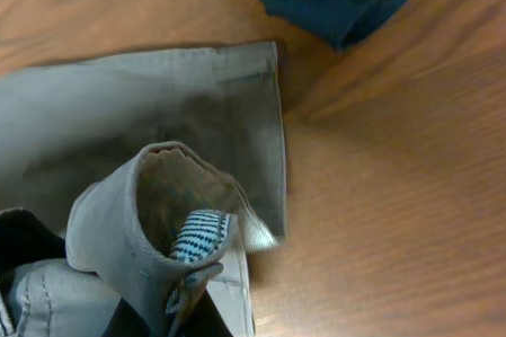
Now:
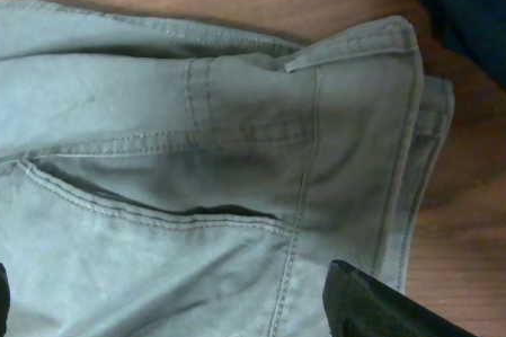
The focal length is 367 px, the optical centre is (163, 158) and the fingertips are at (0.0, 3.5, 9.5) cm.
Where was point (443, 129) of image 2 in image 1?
[273, 66]
